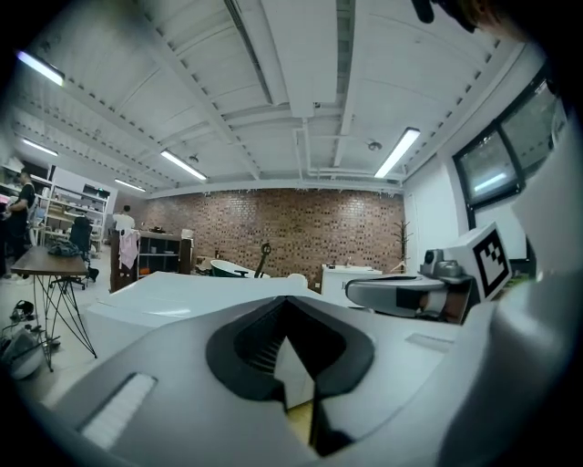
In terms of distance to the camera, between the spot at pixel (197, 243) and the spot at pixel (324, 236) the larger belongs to the spot at pixel (197, 243).
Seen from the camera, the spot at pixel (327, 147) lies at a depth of 2.26 m.
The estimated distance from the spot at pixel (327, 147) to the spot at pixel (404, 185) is 2.08 m.
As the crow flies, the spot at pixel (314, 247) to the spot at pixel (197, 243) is 3.11 m.
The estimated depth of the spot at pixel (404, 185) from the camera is 2.58 m.
